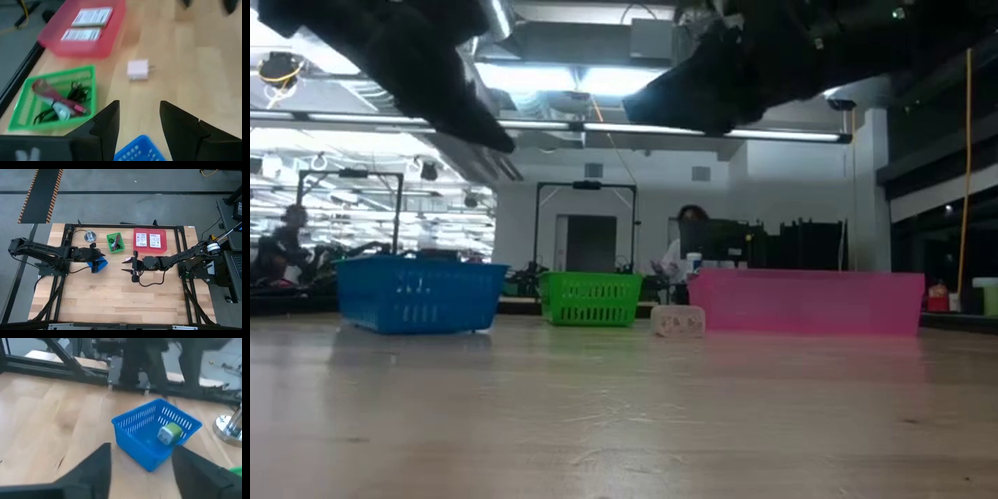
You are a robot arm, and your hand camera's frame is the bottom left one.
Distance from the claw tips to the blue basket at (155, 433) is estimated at 29.4 centimetres.
